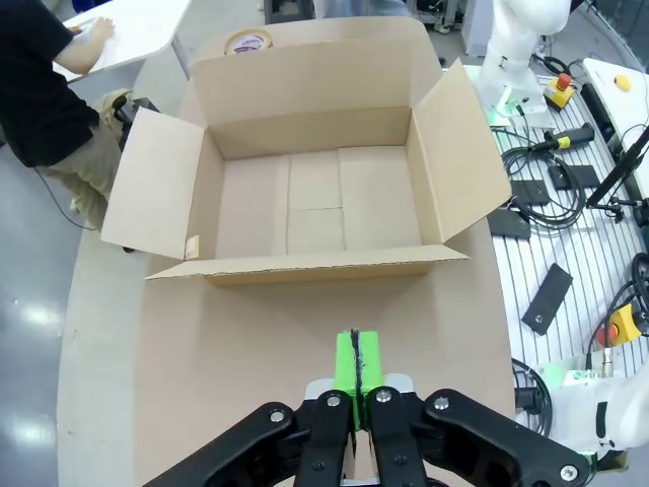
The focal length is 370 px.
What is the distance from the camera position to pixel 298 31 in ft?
2.752

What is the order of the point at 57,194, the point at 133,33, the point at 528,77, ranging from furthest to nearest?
1. the point at 57,194
2. the point at 133,33
3. the point at 528,77

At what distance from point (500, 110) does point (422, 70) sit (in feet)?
0.833

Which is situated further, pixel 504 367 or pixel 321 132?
pixel 321 132

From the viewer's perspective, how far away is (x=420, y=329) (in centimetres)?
52.5

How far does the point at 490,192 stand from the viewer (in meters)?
0.395

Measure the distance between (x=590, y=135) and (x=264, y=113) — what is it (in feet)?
2.766

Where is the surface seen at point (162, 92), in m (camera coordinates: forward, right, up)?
(2.142, -1.063, 1.028)

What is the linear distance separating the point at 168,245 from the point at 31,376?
1.754m

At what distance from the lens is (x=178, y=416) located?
498 millimetres

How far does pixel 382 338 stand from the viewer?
0.524 m

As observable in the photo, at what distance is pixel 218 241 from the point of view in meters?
0.613

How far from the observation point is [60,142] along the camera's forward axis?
2.851ft

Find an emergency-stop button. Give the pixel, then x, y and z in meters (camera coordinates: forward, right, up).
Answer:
(557,89), at (0.815, 0.659, 0.441)

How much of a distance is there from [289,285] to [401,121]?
33.4 cm

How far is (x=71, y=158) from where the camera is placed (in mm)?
955

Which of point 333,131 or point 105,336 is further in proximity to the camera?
point 105,336

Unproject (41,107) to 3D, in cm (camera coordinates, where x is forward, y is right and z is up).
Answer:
(74.4, -77.4, 38.6)
